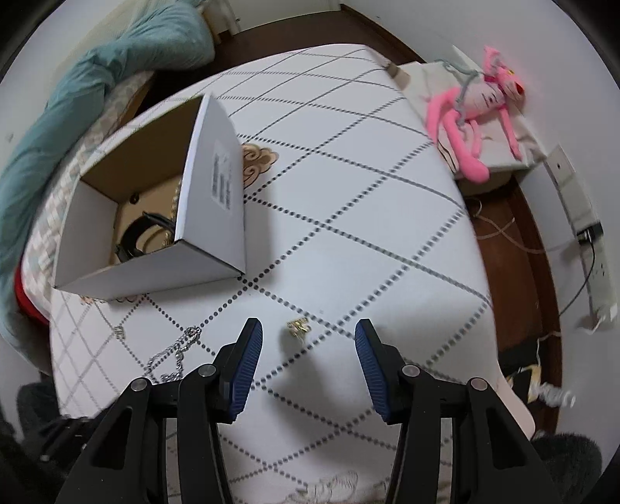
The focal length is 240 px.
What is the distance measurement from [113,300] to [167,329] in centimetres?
9.0

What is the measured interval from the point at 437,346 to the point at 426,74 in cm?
73.4

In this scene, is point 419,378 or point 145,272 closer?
point 419,378

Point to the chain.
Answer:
(192, 333)

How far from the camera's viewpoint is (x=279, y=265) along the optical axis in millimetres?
158

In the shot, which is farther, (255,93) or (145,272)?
(255,93)

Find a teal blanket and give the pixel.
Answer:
(78, 97)

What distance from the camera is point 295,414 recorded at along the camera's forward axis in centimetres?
13.1

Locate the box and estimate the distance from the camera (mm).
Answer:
[155,268], 118 mm

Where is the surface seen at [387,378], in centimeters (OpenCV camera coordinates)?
(2.6, 3.8, 7.0)

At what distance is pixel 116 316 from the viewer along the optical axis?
0.176m

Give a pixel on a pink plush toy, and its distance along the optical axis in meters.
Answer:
[481, 113], 0.397 meters

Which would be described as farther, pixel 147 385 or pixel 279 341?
pixel 279 341

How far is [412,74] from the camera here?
474mm

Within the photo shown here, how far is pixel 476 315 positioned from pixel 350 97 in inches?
8.46

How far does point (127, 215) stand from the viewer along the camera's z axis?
0.203 m

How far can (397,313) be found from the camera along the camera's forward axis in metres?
0.136

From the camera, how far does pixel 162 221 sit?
157mm

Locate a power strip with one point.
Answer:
(602, 279)

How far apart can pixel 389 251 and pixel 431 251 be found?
28 mm

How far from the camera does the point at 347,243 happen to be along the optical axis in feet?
0.503

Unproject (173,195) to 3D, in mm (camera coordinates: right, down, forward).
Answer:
(-126, -64, 193)
